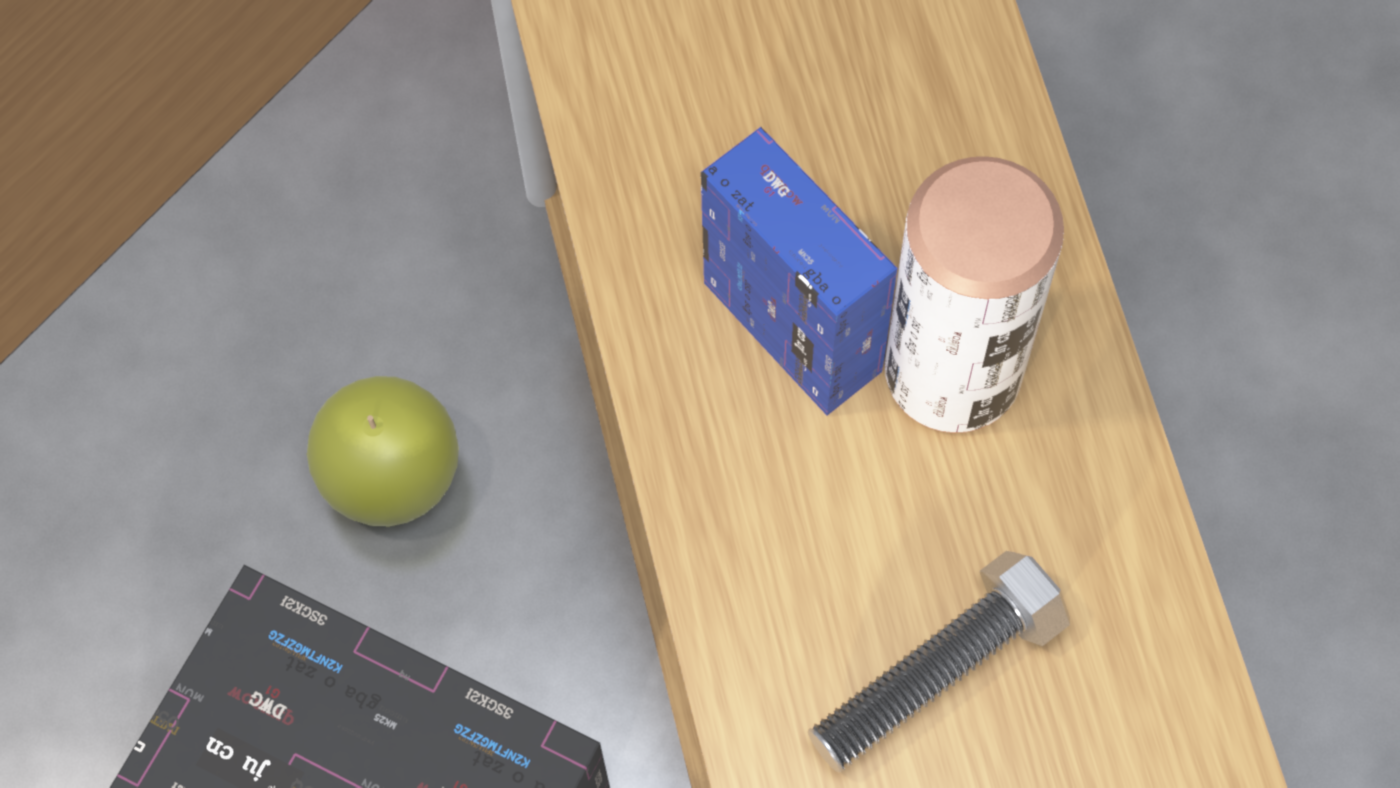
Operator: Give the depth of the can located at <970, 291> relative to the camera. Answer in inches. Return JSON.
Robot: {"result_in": 31.3}
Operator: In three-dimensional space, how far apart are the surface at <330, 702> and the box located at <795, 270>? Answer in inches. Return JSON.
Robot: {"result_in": 11.5}
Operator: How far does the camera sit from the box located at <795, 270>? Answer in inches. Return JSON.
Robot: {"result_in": 33.0}
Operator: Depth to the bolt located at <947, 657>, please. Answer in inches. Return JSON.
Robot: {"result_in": 33.8}
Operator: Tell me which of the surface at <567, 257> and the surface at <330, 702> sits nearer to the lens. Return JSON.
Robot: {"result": "surface at <330, 702>"}
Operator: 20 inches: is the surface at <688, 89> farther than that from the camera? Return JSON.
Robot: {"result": true}
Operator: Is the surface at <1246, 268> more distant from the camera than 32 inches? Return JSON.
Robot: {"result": true}
